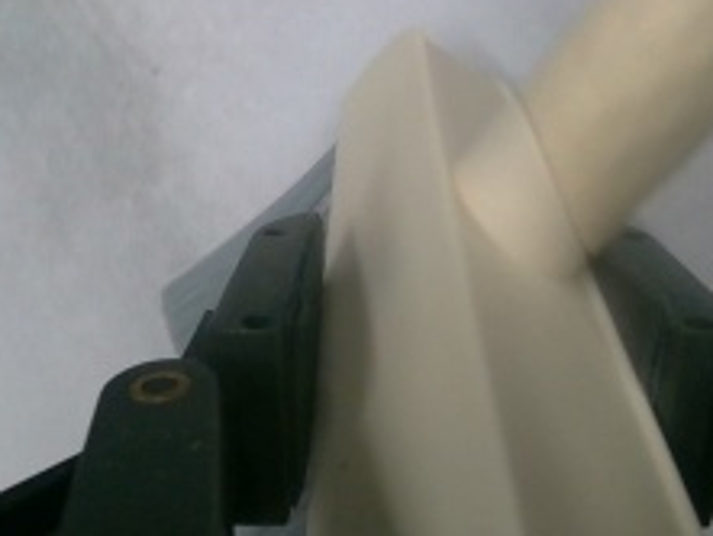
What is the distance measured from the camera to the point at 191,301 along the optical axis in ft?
0.571

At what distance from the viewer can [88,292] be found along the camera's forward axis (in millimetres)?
189

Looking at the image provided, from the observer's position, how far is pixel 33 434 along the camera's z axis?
18.4 centimetres

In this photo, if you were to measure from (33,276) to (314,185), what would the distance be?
8.4 centimetres

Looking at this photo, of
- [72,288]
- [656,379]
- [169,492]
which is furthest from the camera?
[72,288]

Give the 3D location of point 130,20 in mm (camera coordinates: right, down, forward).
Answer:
(-66, -73, 207)

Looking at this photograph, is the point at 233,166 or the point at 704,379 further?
the point at 233,166

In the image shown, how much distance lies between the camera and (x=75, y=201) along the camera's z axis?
0.648 ft

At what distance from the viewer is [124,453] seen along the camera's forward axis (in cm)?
6.3

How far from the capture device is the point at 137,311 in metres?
0.183

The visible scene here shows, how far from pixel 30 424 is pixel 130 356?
33 millimetres

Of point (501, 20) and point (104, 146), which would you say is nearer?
point (501, 20)

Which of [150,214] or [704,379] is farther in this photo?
[150,214]

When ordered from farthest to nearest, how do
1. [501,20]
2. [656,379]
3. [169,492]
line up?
1. [501,20]
2. [656,379]
3. [169,492]

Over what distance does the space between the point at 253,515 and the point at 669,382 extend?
4.8cm

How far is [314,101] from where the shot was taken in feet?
0.593

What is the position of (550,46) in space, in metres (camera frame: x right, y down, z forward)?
(0.046, -0.053, 0.164)

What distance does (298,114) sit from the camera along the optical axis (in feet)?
0.595

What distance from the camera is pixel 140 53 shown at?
203 millimetres

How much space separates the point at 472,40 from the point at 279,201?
0.205 ft

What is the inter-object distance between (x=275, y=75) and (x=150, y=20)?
0.048 m

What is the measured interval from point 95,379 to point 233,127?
7.4 centimetres

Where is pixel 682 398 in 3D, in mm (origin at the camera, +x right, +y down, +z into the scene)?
(36, 14, 75)
